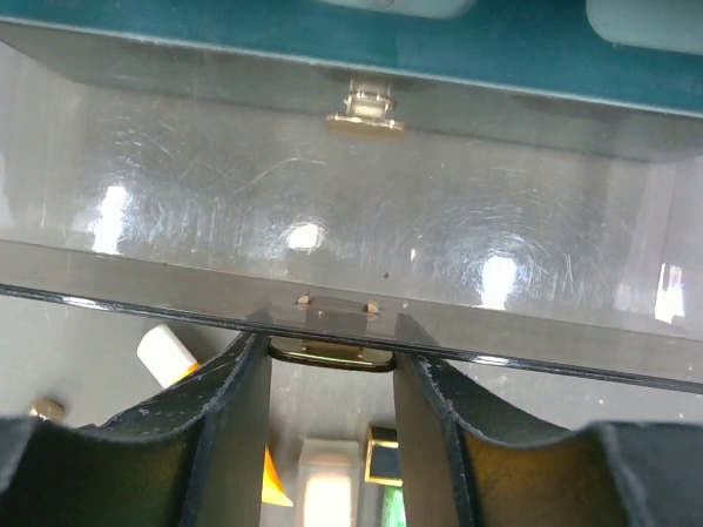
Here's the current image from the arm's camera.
Estimate the camera's range to the point at <42, 211>. ~0.261m
Of the point at <173, 437> and the point at <542, 265>, which one is farther from the camera? The point at <542, 265>
What distance separates the point at <439, 417> from the camera? ~0.077m
Would you say the point at <24, 234> lies more than 0.51m from where the camera is? Yes or no? No
